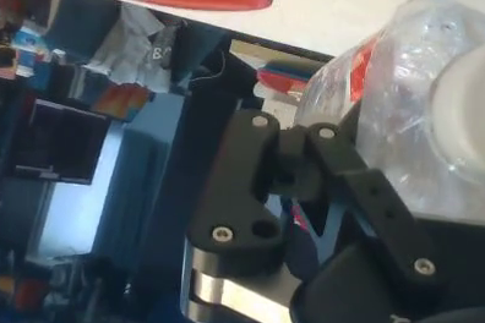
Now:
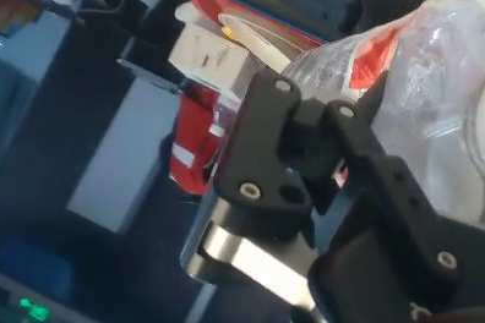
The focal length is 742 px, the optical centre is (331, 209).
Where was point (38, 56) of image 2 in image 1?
[163, 127]
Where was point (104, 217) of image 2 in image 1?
hidden
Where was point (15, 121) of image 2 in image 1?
[154, 190]
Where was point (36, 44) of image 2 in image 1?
[159, 116]
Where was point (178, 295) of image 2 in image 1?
out of view
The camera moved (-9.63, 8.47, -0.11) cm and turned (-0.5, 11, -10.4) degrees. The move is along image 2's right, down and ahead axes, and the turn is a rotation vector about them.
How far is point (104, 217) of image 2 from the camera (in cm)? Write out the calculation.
In image 1: hidden, so can't triangulate
Depth by eye ≈ 486.1 cm
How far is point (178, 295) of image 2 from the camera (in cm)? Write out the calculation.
In image 1: out of view, so can't triangulate
Depth by eye ≈ 482.9 cm
